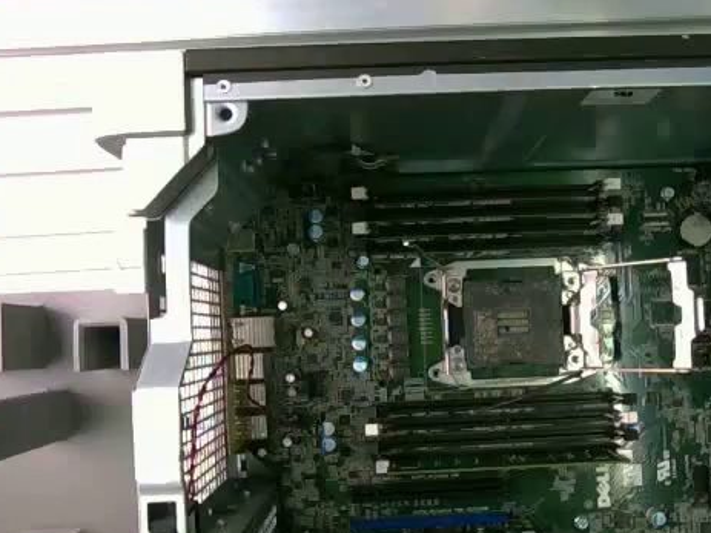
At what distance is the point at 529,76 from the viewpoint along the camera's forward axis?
0.22m

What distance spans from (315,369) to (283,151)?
12.8 cm

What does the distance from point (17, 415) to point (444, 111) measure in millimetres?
269

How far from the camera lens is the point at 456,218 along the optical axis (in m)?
0.36

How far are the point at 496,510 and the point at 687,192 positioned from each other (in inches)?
8.85

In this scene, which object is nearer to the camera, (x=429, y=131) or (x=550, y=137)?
(x=429, y=131)

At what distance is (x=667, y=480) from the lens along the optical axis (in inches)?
13.49

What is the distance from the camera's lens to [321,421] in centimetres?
35.5

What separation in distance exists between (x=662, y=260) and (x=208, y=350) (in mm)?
266

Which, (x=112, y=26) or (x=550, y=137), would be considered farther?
(x=112, y=26)

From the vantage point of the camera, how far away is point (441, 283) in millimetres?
360

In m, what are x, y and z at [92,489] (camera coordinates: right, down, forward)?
(-0.160, 0.136, 0.371)

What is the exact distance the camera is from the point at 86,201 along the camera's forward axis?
1.301 ft

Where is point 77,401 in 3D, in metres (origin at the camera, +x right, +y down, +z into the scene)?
(-0.170, 0.083, 0.378)

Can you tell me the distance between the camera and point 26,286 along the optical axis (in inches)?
15.49

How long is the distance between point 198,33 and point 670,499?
16.15 inches

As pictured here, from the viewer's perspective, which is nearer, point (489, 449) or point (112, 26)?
point (489, 449)

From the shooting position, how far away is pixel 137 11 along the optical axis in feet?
1.33

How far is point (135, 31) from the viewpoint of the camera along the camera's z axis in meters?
0.41

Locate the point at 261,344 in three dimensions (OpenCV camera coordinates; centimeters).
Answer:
(-5.0, 4.3, 33.3)

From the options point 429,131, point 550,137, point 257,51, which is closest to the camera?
point 257,51

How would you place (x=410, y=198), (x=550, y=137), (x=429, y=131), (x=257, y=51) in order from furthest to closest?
(x=410, y=198) > (x=550, y=137) > (x=429, y=131) > (x=257, y=51)

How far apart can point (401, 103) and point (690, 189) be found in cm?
22.8
